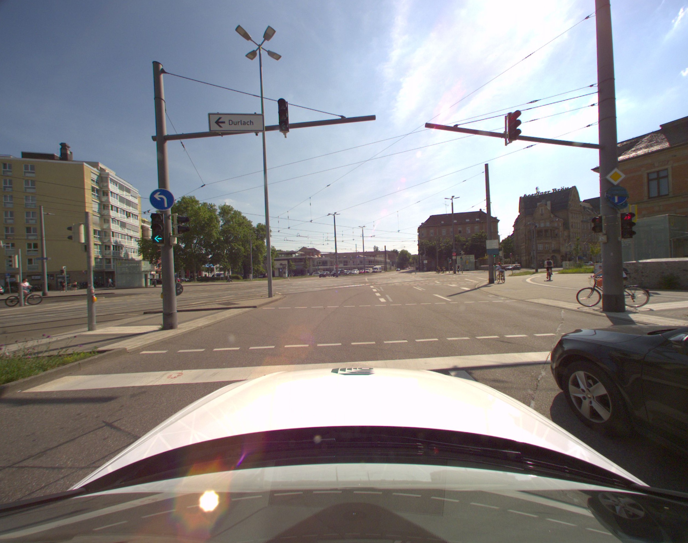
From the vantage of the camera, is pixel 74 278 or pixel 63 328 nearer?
pixel 63 328

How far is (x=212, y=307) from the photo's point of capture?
36.6 feet

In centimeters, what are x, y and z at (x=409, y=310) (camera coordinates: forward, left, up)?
(964, -226, -151)

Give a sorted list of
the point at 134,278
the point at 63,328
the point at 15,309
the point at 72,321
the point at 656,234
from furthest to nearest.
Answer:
the point at 134,278, the point at 656,234, the point at 15,309, the point at 72,321, the point at 63,328

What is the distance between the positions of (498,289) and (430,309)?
31.8 ft

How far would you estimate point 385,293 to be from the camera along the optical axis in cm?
1703

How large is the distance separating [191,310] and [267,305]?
3.04 metres

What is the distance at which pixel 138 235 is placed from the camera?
65.4m

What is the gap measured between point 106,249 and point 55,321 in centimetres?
5835

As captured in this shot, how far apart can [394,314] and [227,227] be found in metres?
63.4

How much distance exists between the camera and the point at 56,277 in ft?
150

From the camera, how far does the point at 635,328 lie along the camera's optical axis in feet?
7.65

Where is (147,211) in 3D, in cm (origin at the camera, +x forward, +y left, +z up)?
(1529, 1198, 342)

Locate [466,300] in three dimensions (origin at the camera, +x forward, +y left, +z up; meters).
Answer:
(12.35, -5.64, -1.46)

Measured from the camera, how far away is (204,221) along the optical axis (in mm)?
54791

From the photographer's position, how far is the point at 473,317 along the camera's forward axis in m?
8.04

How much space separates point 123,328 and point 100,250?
200 ft

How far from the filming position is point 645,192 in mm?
24068

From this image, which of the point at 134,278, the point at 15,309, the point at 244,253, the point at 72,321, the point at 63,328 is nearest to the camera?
the point at 63,328

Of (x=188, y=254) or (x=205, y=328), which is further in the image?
(x=188, y=254)

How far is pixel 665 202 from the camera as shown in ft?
75.6

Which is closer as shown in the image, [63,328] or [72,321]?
[63,328]

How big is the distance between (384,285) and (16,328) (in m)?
20.1
